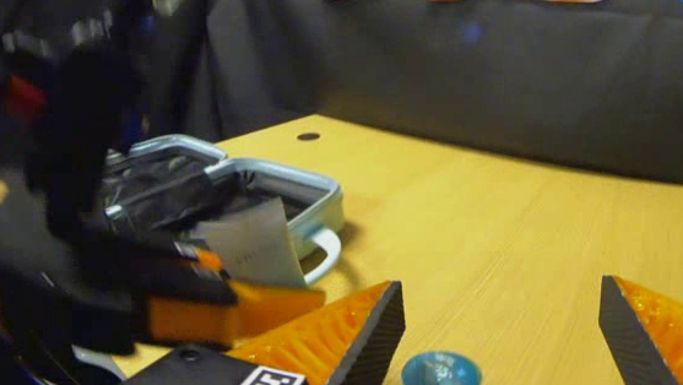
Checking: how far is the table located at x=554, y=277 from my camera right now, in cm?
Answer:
40.2
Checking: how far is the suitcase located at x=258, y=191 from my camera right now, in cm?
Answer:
62.4
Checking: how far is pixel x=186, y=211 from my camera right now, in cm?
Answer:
56.5
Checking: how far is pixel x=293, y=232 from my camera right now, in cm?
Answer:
45.7
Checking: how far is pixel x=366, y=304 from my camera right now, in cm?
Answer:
15.1
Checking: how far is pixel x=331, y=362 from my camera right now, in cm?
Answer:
11.2
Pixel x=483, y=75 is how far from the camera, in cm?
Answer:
69.2
